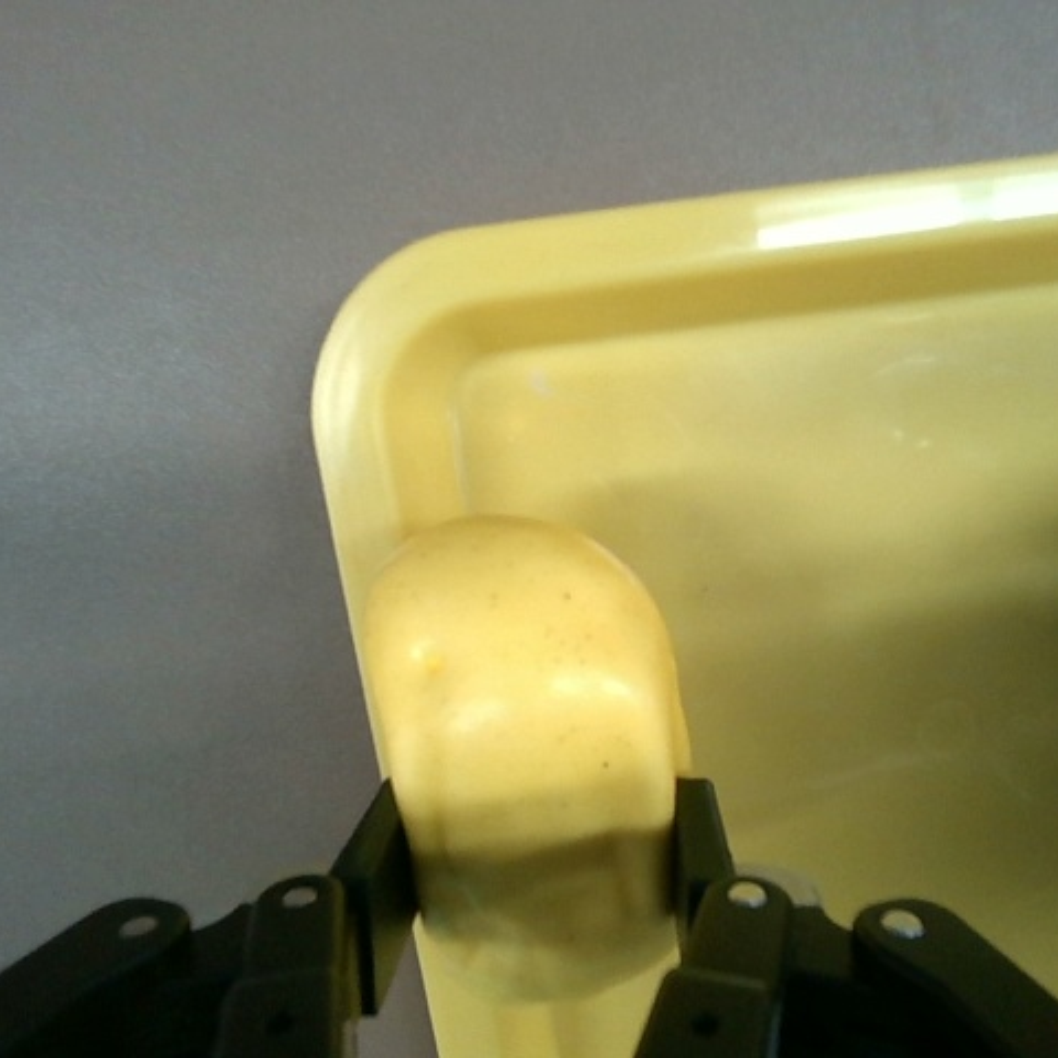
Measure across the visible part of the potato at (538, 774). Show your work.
Physical size ≈ 8.1 cm
Edge pixels: (496, 518), (574, 990)
Apparent size = sqrt((574 - 496)^2 + (990 - 518)^2) = 478 px
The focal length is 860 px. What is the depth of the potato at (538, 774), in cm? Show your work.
Depth = focal length * physical size / apparent size = 860 * 8.1 / 478 = 14.6 cm
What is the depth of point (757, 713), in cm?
22.0
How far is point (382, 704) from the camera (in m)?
0.141
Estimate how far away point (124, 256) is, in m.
0.195
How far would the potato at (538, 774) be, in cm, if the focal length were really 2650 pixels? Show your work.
Depth = focal length * physical size / apparent size = 2650 * 8.1 / 478 = 44.9 cm
